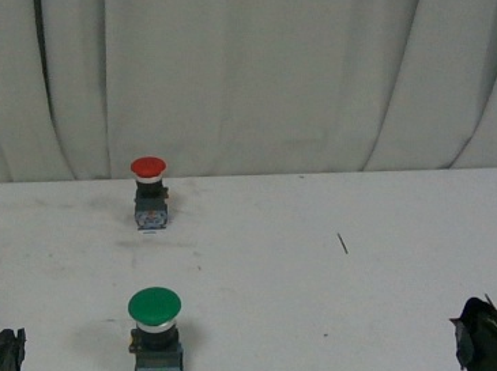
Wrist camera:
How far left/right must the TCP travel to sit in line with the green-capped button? Left by 0.025 m
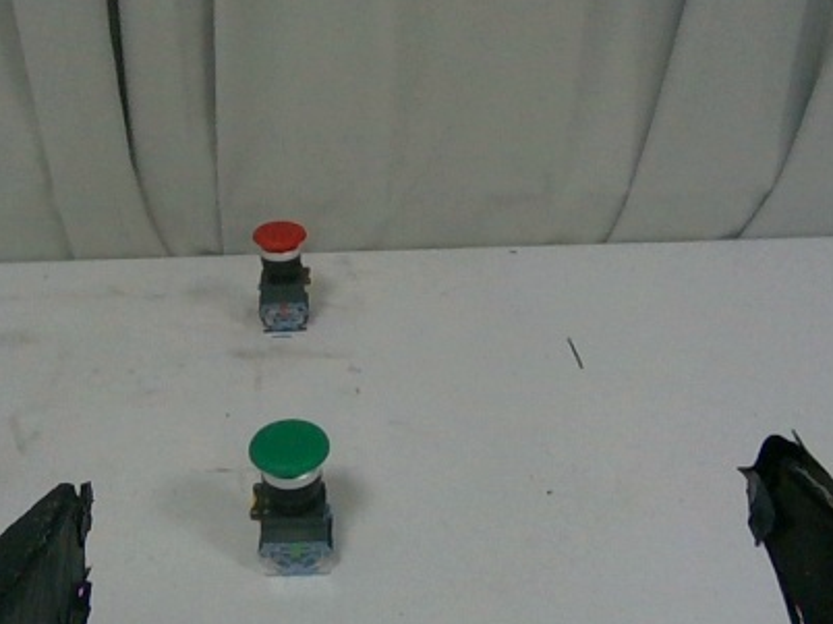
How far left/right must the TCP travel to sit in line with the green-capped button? Left by 0.025 m
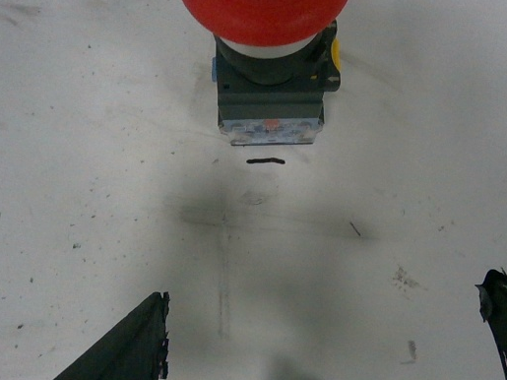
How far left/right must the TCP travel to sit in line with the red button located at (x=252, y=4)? Left by 0.013 m
